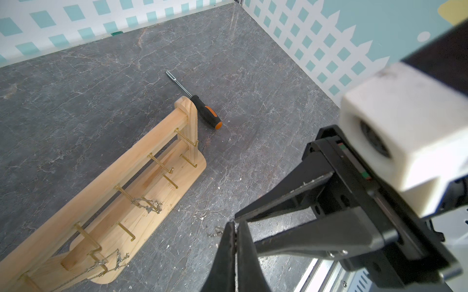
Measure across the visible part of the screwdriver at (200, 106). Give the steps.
True size: about 20.7 cm
Opposite edges: (165, 71), (221, 127)
Apparent size = sqrt((221 - 165)^2 + (127 - 71)^2) = 79 px
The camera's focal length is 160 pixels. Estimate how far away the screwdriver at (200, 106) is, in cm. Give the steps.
Depth = focal length * true size / apparent size = 160 * 20.7 / 79 = 41.9 cm
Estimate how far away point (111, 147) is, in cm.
33.2
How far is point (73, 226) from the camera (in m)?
0.141
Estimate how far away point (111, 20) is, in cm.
44.8
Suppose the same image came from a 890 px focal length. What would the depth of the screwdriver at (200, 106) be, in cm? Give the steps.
Depth = focal length * true size / apparent size = 890 * 20.7 / 79 = 233.2 cm
